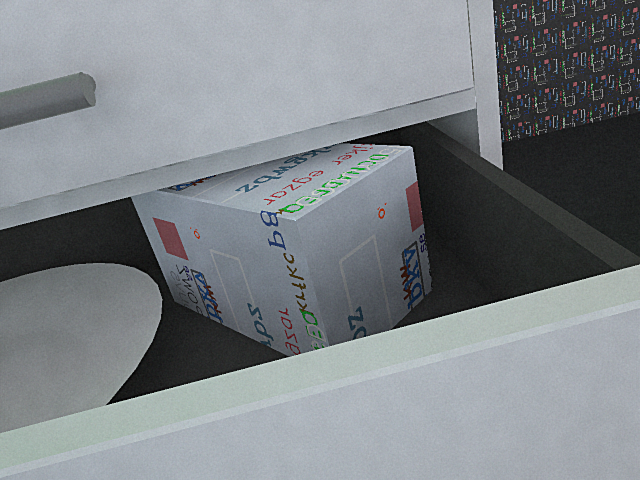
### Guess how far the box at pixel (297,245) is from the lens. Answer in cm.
17.1 cm.

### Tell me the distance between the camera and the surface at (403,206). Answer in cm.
Estimated at 20.7 cm.

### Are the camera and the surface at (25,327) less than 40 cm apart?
Yes.

